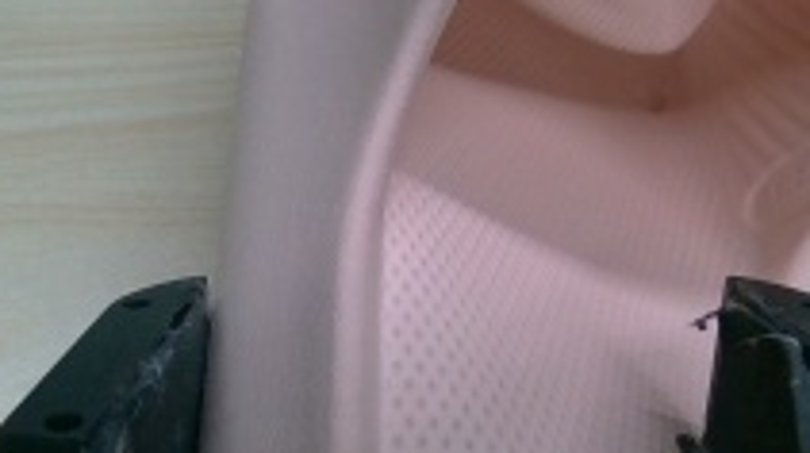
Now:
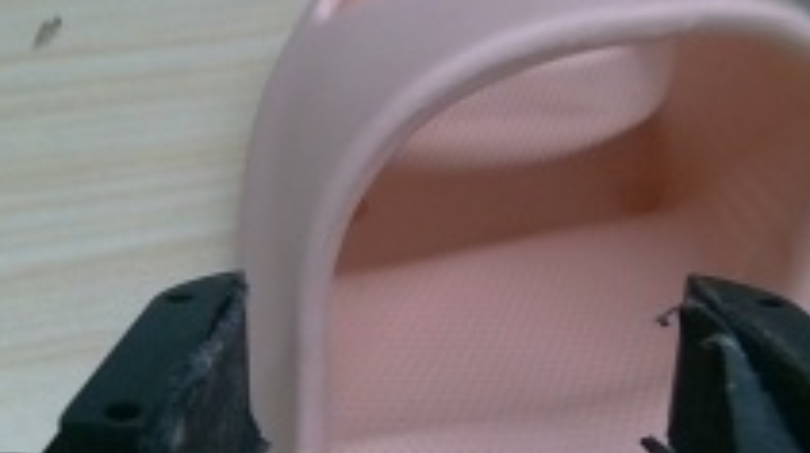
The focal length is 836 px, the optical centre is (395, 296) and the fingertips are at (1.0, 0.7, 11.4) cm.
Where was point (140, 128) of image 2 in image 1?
[99, 7]
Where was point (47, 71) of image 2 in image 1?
out of view
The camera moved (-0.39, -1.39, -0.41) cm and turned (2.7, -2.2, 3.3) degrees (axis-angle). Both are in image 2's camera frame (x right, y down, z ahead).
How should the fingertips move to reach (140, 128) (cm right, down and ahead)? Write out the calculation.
In image 1: (99, 7)
Lens distortion: small
With the camera's turn undone = (99, 7) rotated by (-2.7, 2.2, -3.3) degrees = (124, 70)
Parallax in y = 70 − 128 = -58 px
Pixels from centre = 70 − 296 = -226 px
Depth = (focal length × move down − pixels from centre × move ahead) ÷ parallax = (836 × (-1.39) − (-226) × (-0.41)) ÷ (-58) = (-1162.04 − 92.66) ÷ (-58) = -1254.7 ÷ (-58) = 21.6 cm
Right of the camera = (x − centre x) × depth ÷ focal length = (140 − 395) × 21.6 ÷ 836 = -6.6 cm
Down from the camera = (y − centre y) × depth ÷ focal length = (128 − 296) × 21.6 ÷ 836 = -4.3 cm
From the fingertips = (right, down, depth) − fingertips = (-6.6, -4.3, 21.6) − (1.0, 0.7, 11.4) = (-7.6, -5.0, 10.2) cm
Is that point where the fingertips would close? no
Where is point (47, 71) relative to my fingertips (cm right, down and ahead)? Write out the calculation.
In image 1: out of view, so can't triangulate
Estimated depth ≈ 22.8 cm
Right of the camera = (x − centre x) × depth ÷ focal length = (47 − 395) × 22.8 ÷ 836 = -9.5 cm
Down from the camera = (y − centre y) × depth ÷ focal length = (71 − 296) × 22.8 ÷ 836 = -6.1 cm
From the fingertips = (right, down, depth) − fingertips = (-9.5, -6.1, 22.8) − (1.0, 0.7, 11.4) = (-10.5, -6.8, 11.4) cm
Is that point where the fingertips would close? no
